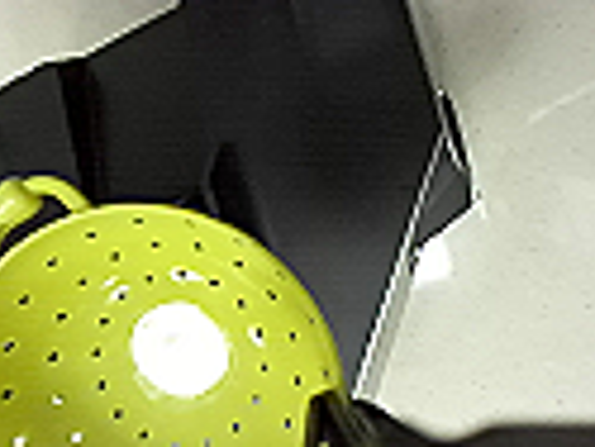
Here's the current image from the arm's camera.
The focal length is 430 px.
Operator: Quick one: depth of point (49,30)?
Robot: around 84.6 centimetres
Operator: Is point (216,102) at less than 100 centimetres from the camera? Reply YES or NO.
Robot: YES
Operator: Who's farther from the camera here, point (354,97) or point (7,97)?
Robot: point (7,97)
Operator: From the camera's point of view, is point (64,320) or point (402,40) farther away?
Robot: point (402,40)
Operator: What depth would a depth sensor at the camera report for point (430,411)?
Robot: around 73.4 centimetres
